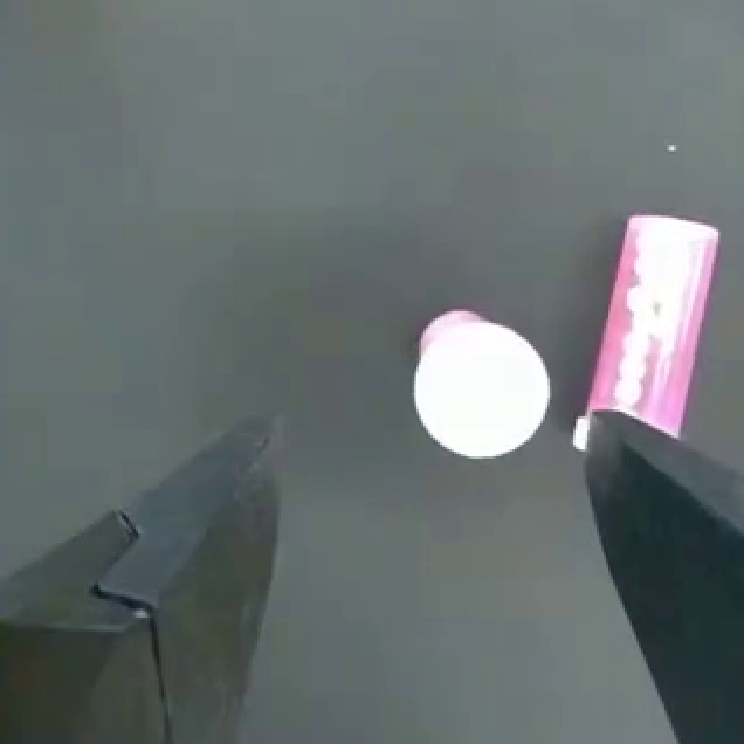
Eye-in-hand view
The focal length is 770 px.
**Question:** the upright pink bottle, width
Report lengths in centimetres. A rough figure will do.
**Answer:** approximately 3 cm

**Question:** What depth would a depth sensor at the camera report for the upright pink bottle? Report lengths in centimetres. A rough figure will do.
**Answer:** approximately 15 cm

